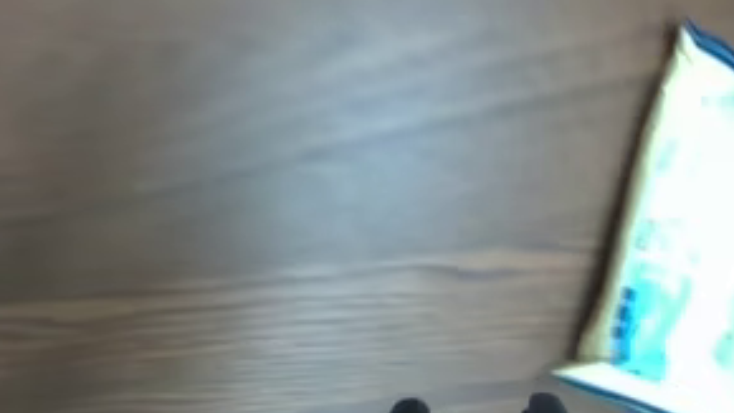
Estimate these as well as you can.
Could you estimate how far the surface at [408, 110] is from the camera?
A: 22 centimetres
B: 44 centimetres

B

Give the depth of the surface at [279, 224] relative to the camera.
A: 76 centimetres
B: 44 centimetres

B

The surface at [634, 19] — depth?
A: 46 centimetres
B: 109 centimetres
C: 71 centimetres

A

